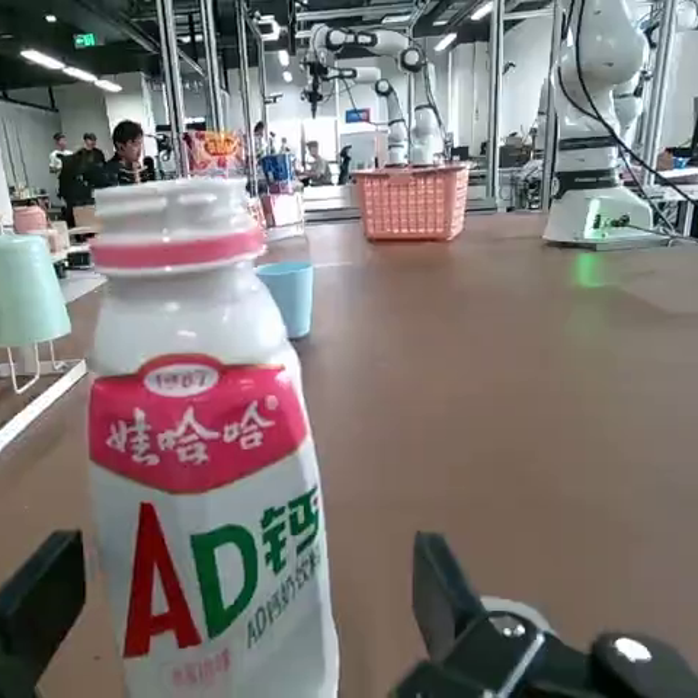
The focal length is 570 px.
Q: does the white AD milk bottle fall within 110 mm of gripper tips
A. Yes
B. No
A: A
